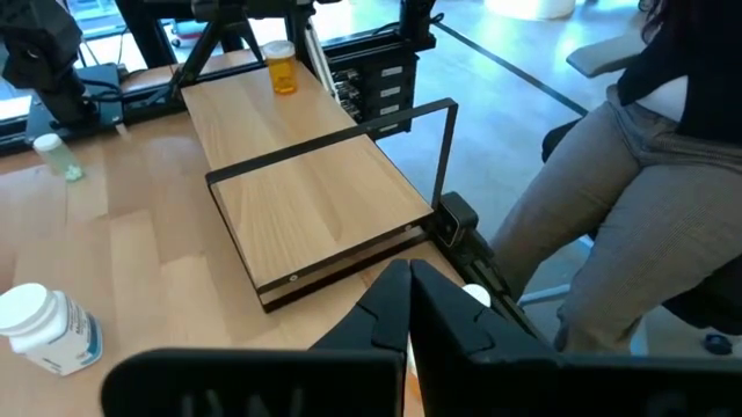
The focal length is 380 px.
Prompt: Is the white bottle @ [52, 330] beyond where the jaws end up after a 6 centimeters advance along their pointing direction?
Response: Yes

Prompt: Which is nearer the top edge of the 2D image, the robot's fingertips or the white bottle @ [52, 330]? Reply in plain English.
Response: The robot's fingertips are closer to the top edge than the white bottle @ [52, 330].

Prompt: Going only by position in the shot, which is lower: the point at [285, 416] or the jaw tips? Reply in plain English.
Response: The point at [285, 416] is lower in the shot.

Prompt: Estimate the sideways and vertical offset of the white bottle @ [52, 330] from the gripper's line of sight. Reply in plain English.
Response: Slide 26.8 centimeters to the left and 13.5 centimeters down.

